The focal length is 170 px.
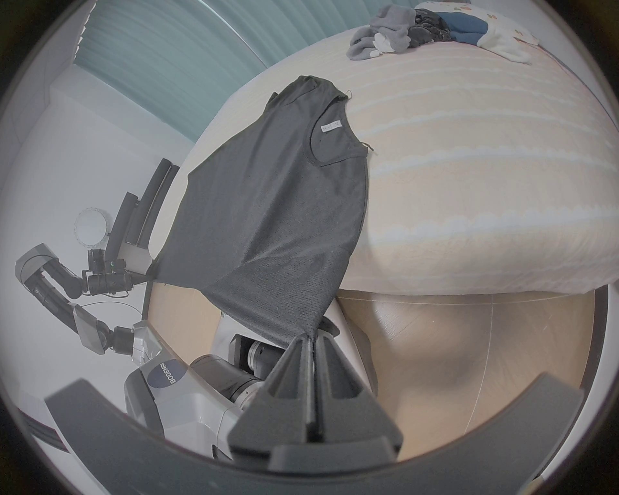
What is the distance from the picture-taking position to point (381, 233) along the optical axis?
0.154 meters

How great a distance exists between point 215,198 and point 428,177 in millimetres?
391

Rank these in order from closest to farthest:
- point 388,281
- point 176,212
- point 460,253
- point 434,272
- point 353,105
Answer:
point 460,253 < point 434,272 < point 388,281 < point 353,105 < point 176,212

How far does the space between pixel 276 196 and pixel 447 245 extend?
0.651 ft

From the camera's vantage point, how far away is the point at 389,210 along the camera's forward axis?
5.99 inches

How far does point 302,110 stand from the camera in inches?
11.33

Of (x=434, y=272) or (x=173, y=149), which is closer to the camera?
(x=434, y=272)

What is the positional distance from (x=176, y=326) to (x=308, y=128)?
1677 mm

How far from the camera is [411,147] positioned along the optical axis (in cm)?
15.4

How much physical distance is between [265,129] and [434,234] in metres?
0.397

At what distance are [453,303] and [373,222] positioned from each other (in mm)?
481

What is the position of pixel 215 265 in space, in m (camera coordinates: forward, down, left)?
(0.257, 0.029, 0.156)

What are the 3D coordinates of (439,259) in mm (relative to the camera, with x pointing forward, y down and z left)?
(136, 11, -125)

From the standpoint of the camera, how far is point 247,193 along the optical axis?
0.878 feet

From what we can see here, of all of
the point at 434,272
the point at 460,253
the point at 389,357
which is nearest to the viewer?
the point at 460,253

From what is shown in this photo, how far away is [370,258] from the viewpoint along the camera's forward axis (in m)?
0.169

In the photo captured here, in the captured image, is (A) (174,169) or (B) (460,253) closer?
(B) (460,253)

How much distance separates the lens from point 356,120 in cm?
21.3

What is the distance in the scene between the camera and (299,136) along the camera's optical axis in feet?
0.840

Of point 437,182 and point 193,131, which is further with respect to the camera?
point 193,131

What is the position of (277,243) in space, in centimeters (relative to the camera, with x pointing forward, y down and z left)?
(19.3, -0.5, 3.7)

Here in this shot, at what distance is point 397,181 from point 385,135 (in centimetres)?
7.9

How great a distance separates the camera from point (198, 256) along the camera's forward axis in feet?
0.971
